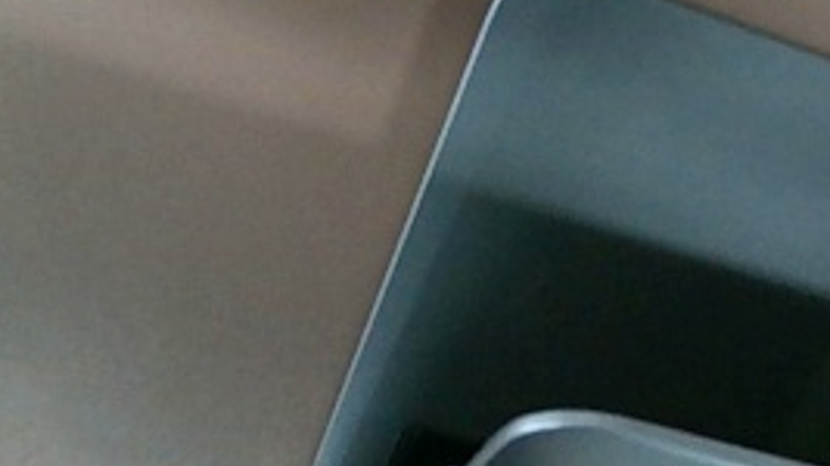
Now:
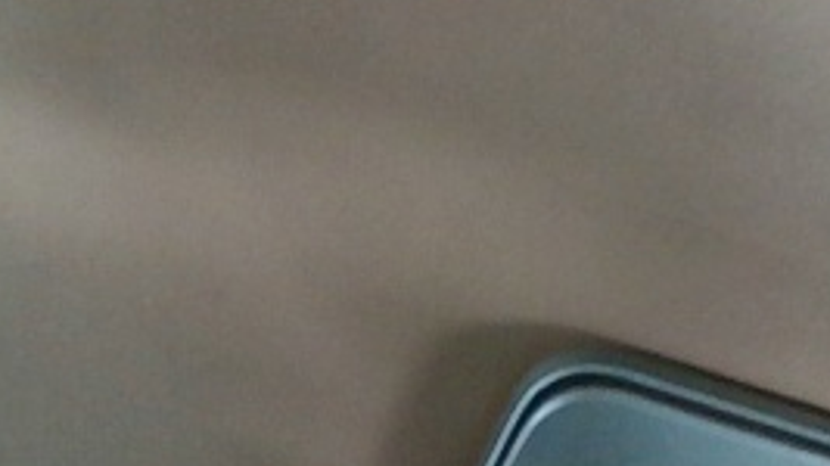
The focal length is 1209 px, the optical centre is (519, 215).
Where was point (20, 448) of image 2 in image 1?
[101, 55]
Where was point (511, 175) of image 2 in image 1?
out of view
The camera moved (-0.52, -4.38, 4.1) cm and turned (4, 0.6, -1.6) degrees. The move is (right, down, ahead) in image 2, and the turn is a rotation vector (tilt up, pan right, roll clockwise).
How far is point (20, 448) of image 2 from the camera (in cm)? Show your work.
Match in image 1: (101, 55)
Lens distortion: small
Corrected for the turn = (101, 55) rotated by (-4, -0.6, 1.6) degrees = (93, 128)
Parallax in y = 128 − 448 = -320 px
Pixels from centre = 128 − 215 = -87 px
Depth = (focal length × move down − pixels from centre × move ahead) / parallax = (1209 × (-4.38) − (-87) × 4.1) / (-320) = (-5295.42 − (-356.7)) / (-320) = -4938.72 / (-320) = 15.4 cm
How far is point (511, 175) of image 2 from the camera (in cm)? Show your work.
Match in image 1: out of view, so can't triangulate
Estimated depth ≈ 14.2 cm
